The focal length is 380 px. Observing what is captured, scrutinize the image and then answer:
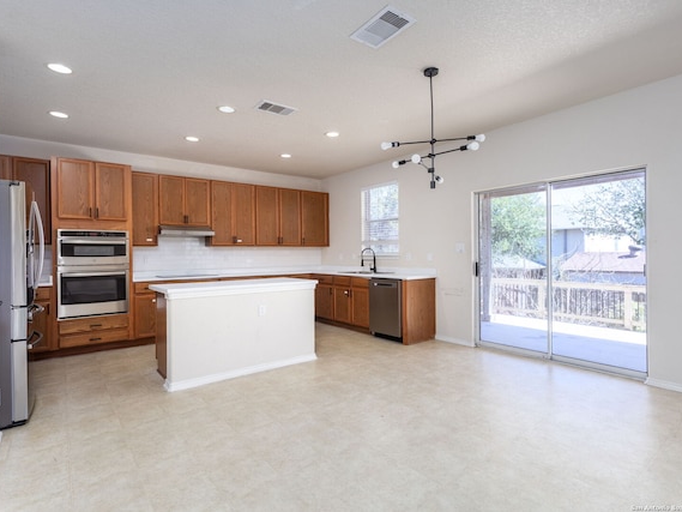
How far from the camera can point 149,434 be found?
8.39 ft

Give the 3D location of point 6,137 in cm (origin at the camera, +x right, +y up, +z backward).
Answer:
(-405, 144, -469)

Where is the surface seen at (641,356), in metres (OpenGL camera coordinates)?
(2.88, -0.96, -3.55)

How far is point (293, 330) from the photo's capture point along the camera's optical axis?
4096mm

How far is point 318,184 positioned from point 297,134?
2899 mm

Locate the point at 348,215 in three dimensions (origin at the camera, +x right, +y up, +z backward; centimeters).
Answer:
(14, 74, -687)

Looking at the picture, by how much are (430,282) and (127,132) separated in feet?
13.9

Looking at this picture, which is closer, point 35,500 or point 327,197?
point 35,500

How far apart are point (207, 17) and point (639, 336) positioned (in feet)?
14.5

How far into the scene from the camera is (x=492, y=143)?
14.9ft

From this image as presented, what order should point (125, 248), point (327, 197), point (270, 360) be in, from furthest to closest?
point (327, 197) > point (125, 248) > point (270, 360)

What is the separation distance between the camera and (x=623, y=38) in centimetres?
254

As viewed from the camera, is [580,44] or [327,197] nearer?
[580,44]

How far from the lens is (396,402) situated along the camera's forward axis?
302cm

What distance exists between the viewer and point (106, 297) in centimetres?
477

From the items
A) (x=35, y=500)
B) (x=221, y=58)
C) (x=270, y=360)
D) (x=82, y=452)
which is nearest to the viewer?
(x=35, y=500)

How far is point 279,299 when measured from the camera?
157 inches

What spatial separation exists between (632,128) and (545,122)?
0.82 m

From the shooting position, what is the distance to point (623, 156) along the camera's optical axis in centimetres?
347

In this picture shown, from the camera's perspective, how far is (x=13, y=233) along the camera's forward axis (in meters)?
2.62

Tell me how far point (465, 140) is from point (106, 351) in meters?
5.29

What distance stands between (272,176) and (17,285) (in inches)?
183

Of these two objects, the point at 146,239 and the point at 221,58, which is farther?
the point at 146,239
